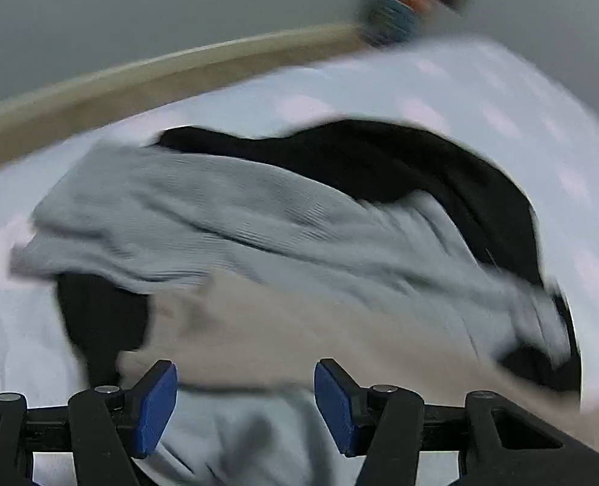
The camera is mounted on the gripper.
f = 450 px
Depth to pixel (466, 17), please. Estimated at 1.659 metres.
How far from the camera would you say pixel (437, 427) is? Pixel (437, 427) sits about 0.088 metres away.
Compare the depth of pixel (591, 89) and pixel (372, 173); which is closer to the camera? Going with pixel (372, 173).
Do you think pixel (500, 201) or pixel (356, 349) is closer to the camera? I'd say pixel (356, 349).
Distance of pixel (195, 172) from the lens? Maybe 0.299 metres.
